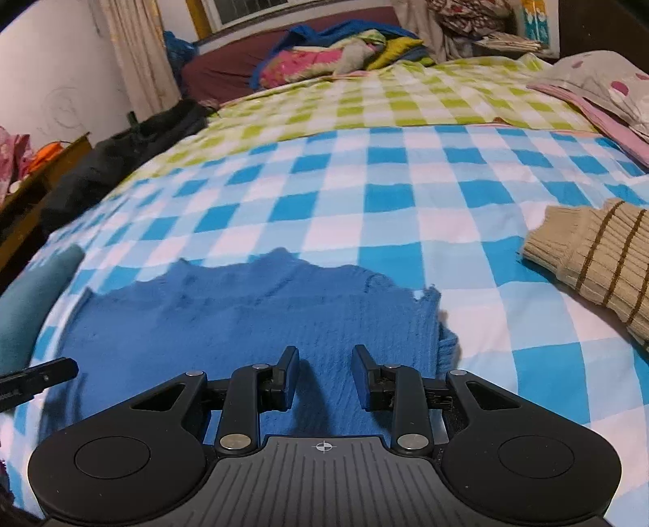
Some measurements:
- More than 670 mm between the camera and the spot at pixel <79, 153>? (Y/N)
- Y
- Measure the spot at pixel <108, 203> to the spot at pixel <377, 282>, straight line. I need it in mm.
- 769 mm
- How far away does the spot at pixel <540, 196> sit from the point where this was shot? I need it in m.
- 0.270 m
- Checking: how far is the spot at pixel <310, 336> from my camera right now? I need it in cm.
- 19.3 cm
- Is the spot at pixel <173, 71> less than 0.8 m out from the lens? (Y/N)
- N
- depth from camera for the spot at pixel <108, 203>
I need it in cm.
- 63.4 cm
